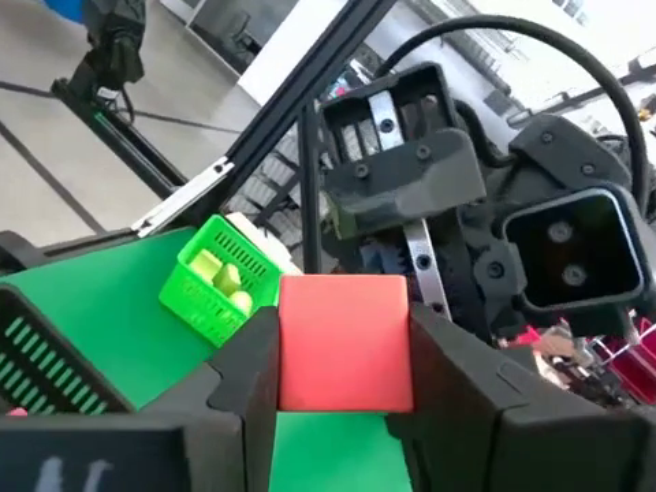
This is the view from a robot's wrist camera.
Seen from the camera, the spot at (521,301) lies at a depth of 0.190 meters.
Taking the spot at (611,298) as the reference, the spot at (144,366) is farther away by 0.183 meters.
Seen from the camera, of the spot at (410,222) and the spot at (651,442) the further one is the spot at (410,222).
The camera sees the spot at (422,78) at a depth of 0.179 meters.
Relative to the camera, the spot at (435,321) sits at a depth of 0.096 meters.
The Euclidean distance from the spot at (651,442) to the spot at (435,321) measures 0.057 meters.
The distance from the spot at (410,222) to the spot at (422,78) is 0.057 meters.
